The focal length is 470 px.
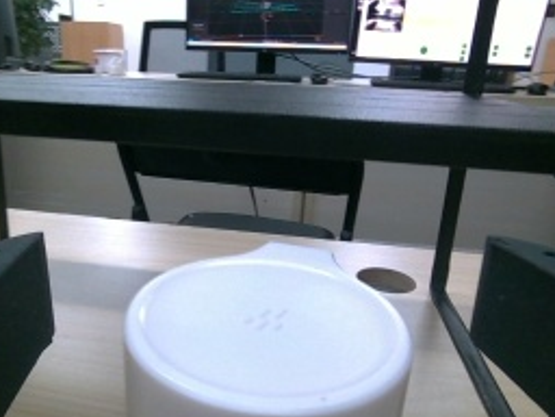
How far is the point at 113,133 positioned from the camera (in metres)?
0.21

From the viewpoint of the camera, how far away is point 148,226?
1.772 ft

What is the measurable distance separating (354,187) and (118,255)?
49.1cm

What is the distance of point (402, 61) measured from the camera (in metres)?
1.76

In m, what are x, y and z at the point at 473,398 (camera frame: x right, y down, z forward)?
(0.121, 0.119, 0.307)

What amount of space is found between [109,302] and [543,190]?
1.35 metres

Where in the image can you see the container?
[265, 344]

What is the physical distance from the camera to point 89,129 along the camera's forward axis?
0.699 ft

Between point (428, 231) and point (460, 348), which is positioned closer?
point (460, 348)

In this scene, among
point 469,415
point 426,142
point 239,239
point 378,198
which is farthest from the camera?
point 378,198

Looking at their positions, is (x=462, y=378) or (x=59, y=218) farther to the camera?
(x=59, y=218)

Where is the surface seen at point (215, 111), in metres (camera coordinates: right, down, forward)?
(-0.027, -0.042, 0.205)

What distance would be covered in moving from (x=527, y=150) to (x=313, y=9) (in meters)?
1.68

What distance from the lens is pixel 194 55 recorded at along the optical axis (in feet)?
7.36

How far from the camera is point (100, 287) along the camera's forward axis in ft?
1.32

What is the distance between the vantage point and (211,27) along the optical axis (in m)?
1.75

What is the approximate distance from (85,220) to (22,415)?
324 mm

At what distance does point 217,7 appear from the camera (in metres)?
1.74
